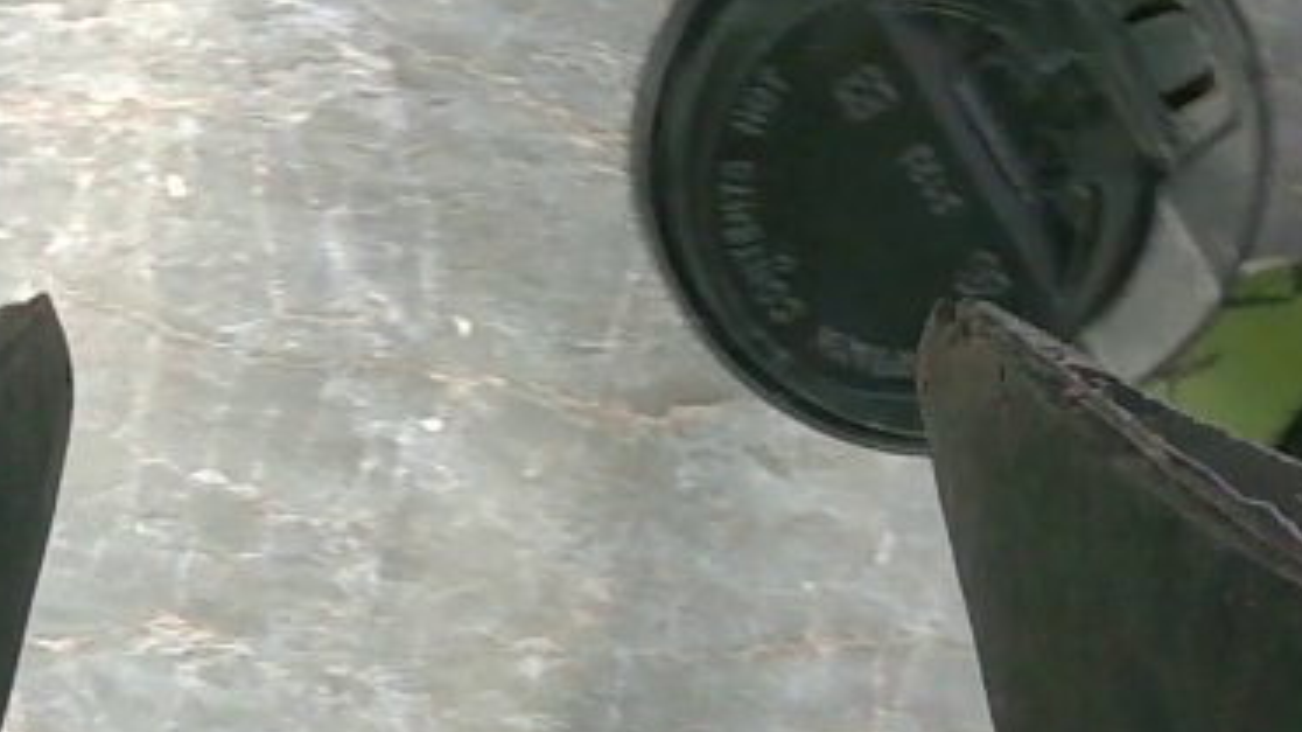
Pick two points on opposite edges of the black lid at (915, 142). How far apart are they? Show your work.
Real size ~ 8.5 cm
Opposite edges: (647, 231), (1249, 33)
Apparent size = sqrt((1249 - 647)**2 + (231 - 33)**2) = 634 px
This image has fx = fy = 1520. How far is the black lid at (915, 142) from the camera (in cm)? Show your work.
Depth = focal length * real size / apparent size = 1520 * 8.5 / 634 = 20.4 cm
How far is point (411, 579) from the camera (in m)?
0.35
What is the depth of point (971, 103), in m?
0.21
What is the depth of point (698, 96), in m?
0.21
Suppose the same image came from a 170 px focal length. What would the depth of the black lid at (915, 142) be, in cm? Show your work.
Depth = focal length * real size / apparent size = 170 * 8.5 / 634 = 2.3 cm
